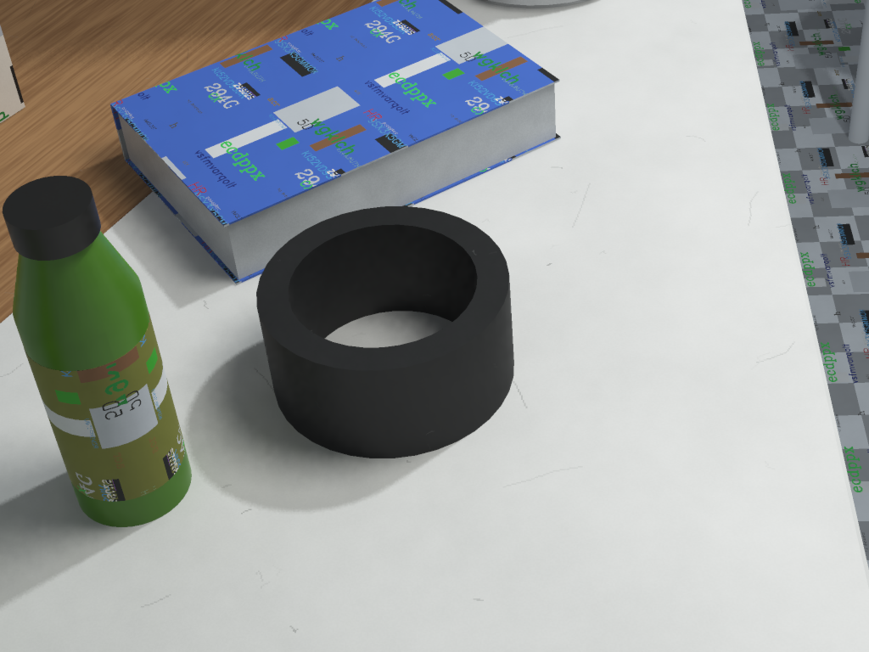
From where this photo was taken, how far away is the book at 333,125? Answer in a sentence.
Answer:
The camera depth at the book at 333,125 is 70.6 centimetres.
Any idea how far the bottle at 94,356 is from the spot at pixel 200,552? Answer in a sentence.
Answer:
The estimated distance from the spot at pixel 200,552 to the bottle at 94,356 is 9.2 centimetres.
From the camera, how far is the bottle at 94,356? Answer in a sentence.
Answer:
Relative to the camera, the bottle at 94,356 sits at a depth of 51.5 centimetres.
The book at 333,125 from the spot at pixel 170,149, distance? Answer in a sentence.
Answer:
The distance from the book at 333,125 to the spot at pixel 170,149 is 7.8 centimetres.
